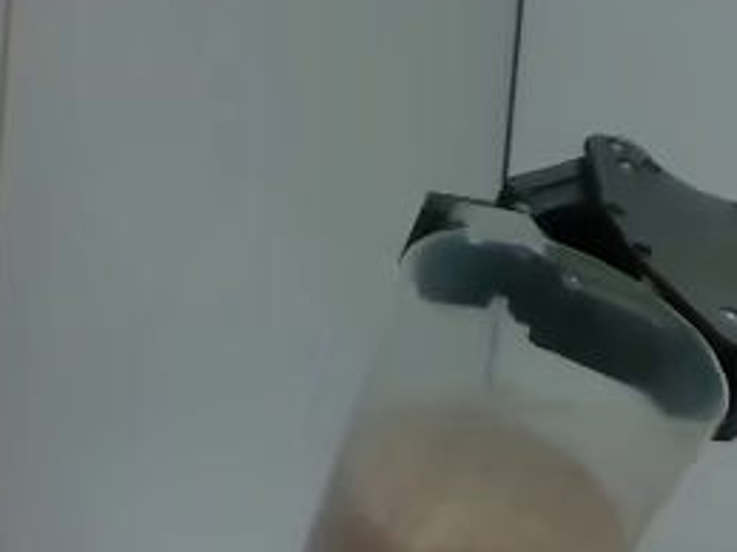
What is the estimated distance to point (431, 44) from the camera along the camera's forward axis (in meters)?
0.93

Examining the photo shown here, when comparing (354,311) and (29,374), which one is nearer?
(29,374)

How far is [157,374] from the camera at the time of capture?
0.77 m

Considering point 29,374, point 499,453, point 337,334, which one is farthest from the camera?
point 337,334

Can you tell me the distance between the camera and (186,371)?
785 millimetres

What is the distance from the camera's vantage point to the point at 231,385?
81.5 centimetres

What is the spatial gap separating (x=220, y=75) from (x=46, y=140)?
0.12 meters

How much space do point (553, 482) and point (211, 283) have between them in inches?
16.54

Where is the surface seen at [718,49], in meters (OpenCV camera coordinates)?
(0.184, -0.120, 0.941)

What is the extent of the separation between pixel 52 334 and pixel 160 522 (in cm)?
11.9

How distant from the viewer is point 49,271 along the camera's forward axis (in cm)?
70.5

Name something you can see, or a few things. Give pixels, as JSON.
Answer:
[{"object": "rice", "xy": [459, 522]}, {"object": "grain cup", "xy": [499, 470]}]

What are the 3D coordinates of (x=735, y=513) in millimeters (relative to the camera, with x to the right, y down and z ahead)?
(192, 125, 934)

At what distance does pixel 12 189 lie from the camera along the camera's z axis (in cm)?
68.2

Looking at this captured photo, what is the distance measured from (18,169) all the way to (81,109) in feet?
0.14

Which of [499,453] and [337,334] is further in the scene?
[337,334]

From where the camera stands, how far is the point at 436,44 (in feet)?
3.06

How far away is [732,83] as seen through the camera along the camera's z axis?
0.94 meters
